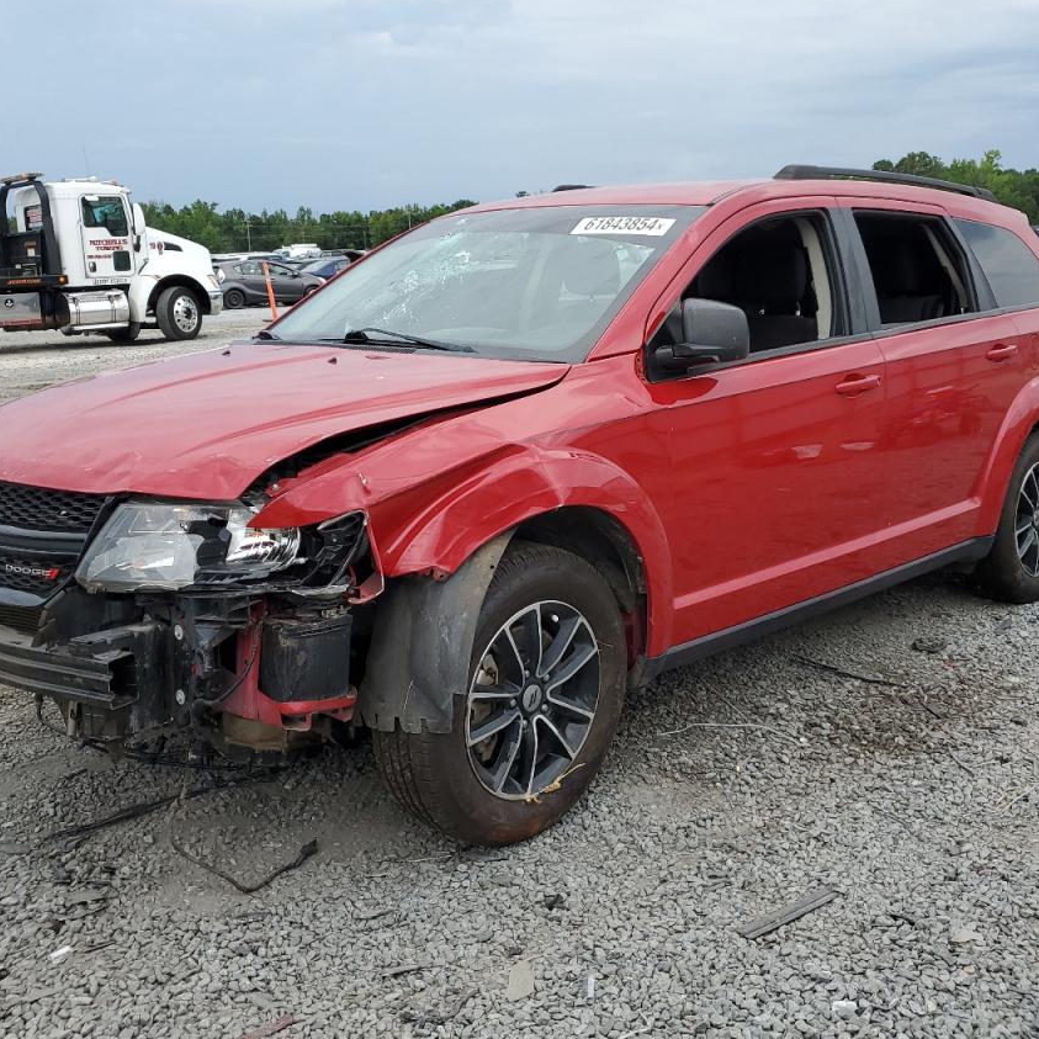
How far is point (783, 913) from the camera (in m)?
3.088
